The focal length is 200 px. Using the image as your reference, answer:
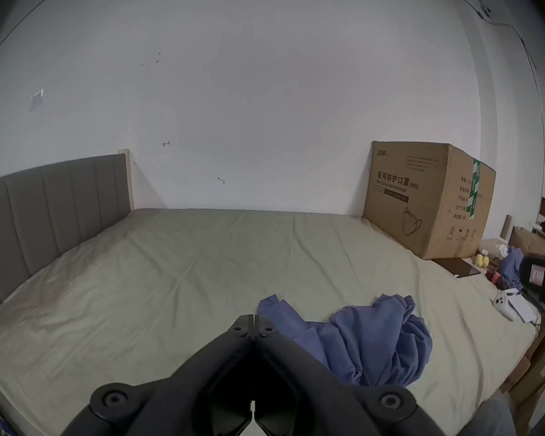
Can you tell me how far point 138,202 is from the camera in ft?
3.603

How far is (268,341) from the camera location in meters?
0.078

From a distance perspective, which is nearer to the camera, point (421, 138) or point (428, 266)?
point (428, 266)

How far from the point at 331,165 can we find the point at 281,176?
316 mm

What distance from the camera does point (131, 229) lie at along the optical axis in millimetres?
772

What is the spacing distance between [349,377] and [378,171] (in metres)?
1.140

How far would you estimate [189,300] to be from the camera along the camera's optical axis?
416mm

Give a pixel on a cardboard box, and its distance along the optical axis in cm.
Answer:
(425, 198), 73.7 cm

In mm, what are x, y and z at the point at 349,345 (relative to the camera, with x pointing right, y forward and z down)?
(158, 327, 246)

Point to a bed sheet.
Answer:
(170, 273)

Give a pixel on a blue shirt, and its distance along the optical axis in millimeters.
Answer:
(365, 343), 327 millimeters

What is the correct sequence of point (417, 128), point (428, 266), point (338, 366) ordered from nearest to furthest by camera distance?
point (338, 366), point (428, 266), point (417, 128)

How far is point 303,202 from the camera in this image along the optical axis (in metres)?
1.229

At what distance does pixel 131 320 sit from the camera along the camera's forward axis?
1.043 ft

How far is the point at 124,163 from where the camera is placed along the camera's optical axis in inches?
37.21

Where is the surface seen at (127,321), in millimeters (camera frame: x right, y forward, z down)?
(-301, 312, 216)

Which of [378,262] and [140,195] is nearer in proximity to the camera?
[378,262]

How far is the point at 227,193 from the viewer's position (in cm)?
115.8

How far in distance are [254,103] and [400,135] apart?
989 millimetres

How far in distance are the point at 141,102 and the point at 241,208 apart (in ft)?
2.992

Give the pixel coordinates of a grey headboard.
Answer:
(36, 229)
